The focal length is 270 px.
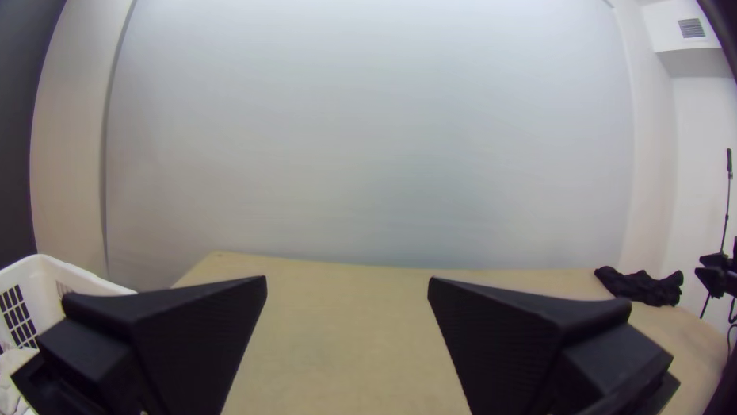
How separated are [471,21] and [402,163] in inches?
16.16

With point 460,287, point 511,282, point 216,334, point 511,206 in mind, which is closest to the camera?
point 216,334

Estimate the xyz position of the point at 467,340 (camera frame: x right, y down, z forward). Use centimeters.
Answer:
(3.4, 4.4, 7.9)

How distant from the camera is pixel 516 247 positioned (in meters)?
0.678

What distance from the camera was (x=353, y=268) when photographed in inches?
18.01

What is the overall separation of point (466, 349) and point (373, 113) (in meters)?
0.526

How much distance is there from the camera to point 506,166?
24.43 inches

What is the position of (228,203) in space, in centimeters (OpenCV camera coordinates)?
(-30.0, -1.0, 53.6)

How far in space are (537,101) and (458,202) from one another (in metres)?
0.370

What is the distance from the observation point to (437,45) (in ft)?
1.739

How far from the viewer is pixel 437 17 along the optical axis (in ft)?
1.687

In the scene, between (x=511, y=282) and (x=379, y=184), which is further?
(x=379, y=184)

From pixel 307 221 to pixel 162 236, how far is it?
37.0 cm

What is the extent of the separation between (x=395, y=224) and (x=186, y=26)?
2.257 ft

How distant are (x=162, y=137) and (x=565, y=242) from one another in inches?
45.96

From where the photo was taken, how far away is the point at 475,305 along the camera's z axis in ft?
0.252

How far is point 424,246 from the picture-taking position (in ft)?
2.057

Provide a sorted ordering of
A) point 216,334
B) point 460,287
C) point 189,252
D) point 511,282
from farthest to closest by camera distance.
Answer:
point 189,252 → point 511,282 → point 460,287 → point 216,334

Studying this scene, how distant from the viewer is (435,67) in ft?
1.777

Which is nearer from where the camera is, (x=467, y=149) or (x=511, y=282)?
(x=511, y=282)

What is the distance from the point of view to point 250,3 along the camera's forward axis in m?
0.445

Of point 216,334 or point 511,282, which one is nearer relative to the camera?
point 216,334

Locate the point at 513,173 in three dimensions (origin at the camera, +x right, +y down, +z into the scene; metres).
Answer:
(0.371, -0.088, 0.628)
